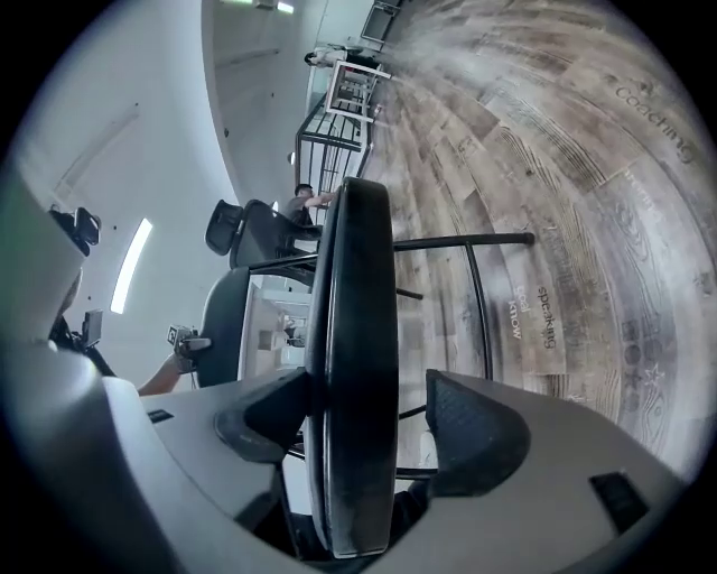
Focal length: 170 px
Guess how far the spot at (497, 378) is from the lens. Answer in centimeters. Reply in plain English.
The distance from the camera to the spot at (497, 378) is 30.9 centimeters.
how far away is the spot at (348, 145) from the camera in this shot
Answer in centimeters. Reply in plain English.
From the viewpoint of this photo, the spot at (348, 145) is 199.3 centimeters away.
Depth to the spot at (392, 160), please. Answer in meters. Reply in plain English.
The spot at (392, 160) sits 1.113 meters from the camera.
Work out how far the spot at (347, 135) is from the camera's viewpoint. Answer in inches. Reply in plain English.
The distance between the lens and the spot at (347, 135) is 89.4 inches.
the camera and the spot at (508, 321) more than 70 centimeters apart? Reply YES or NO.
NO
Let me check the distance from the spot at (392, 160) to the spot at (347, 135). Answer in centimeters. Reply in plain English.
The 3D distance between the spot at (392, 160) and the spot at (347, 135) comes to 199.6 centimeters.
